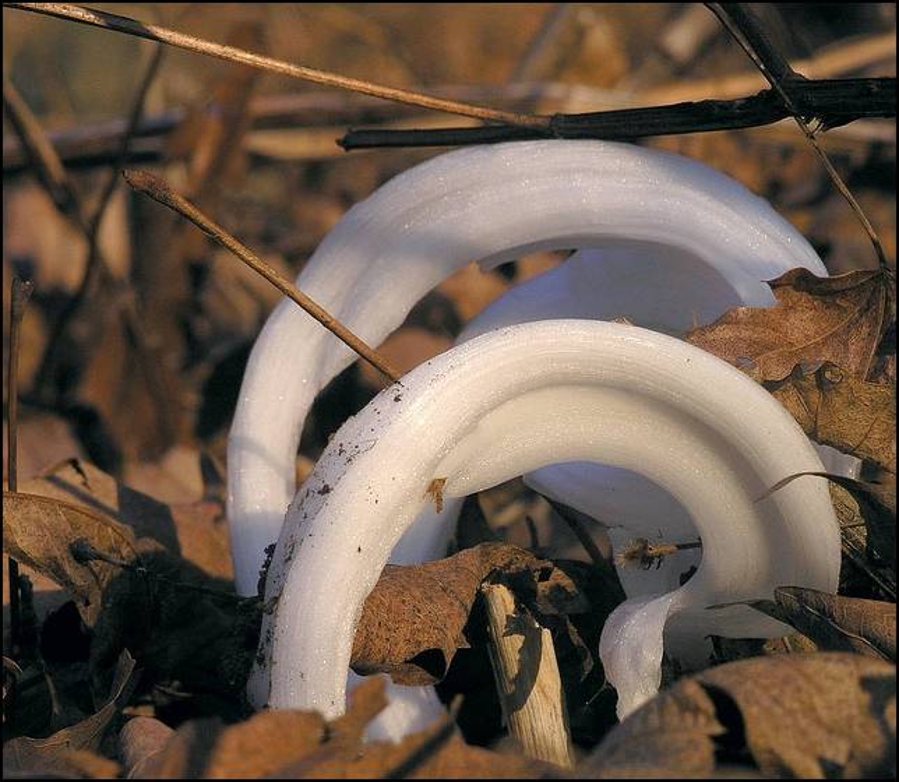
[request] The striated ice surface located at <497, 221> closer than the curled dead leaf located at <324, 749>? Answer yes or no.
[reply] No
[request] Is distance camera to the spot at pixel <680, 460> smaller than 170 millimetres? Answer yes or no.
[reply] No
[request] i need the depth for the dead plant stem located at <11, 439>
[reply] The camera is 291 millimetres from the dead plant stem located at <11, 439>.
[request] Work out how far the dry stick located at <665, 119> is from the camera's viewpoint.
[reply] 284 millimetres.
